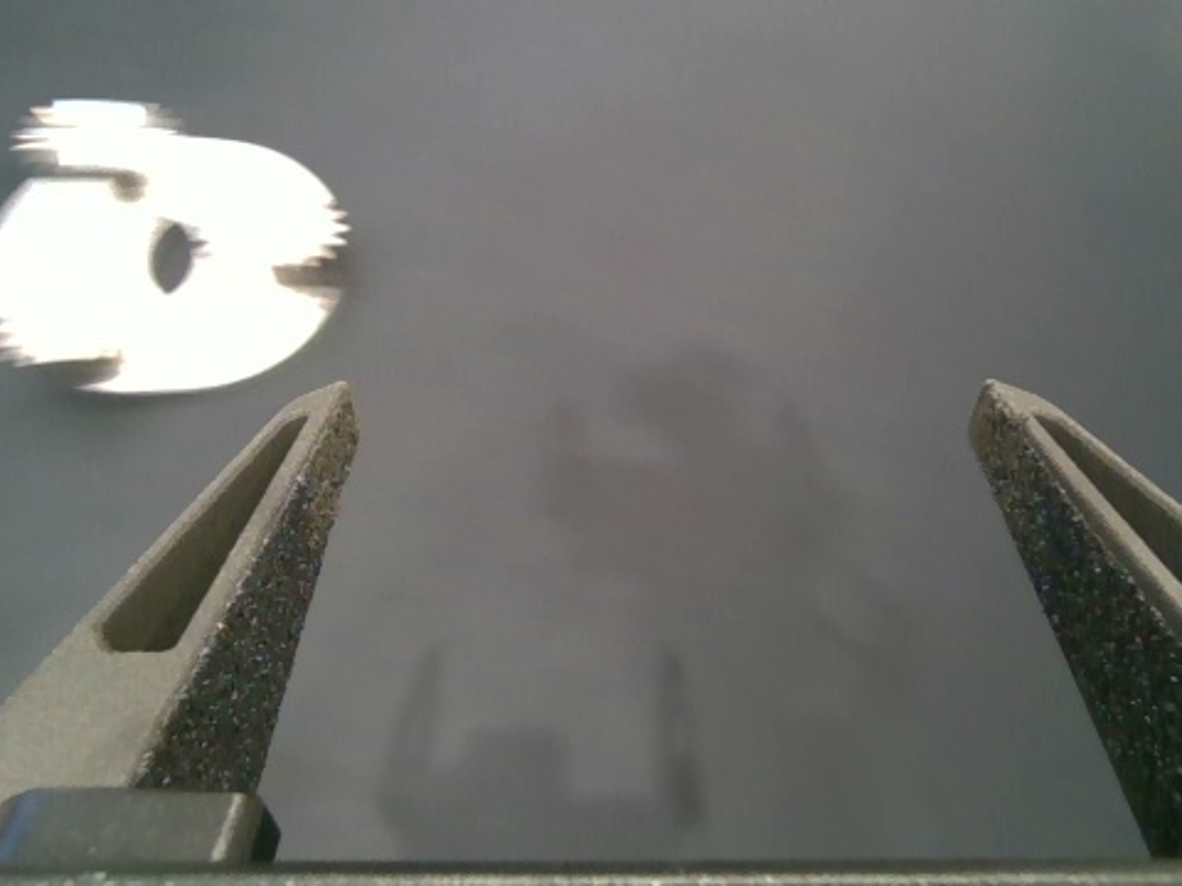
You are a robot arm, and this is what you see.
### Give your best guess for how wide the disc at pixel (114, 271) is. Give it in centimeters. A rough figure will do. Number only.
16

